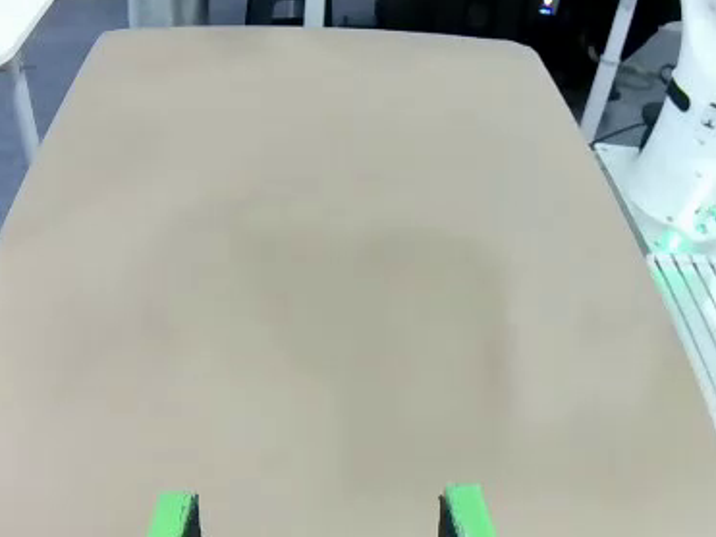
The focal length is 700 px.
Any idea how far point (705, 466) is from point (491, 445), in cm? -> About 17.3 cm
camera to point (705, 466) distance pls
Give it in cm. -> About 46.9 cm
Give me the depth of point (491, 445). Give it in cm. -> About 46.9 cm
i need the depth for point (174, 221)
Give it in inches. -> About 24.0 in
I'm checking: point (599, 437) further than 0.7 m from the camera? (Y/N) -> N
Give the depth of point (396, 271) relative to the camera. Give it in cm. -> About 58.7 cm
